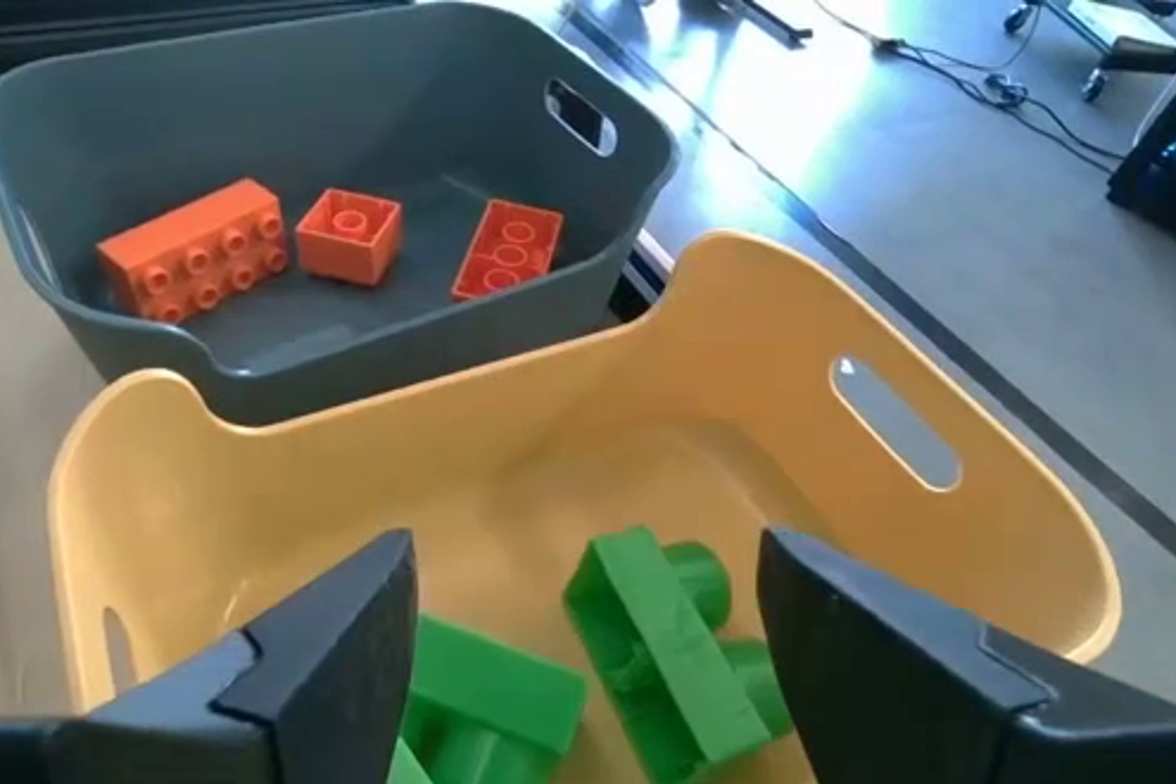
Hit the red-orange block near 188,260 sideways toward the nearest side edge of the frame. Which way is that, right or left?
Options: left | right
left
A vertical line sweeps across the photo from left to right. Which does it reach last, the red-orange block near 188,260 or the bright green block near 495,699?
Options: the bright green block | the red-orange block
the bright green block
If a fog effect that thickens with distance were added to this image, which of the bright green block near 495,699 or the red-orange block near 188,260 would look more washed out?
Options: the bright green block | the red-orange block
the red-orange block
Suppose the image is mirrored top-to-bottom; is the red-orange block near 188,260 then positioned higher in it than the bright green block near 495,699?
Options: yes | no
no
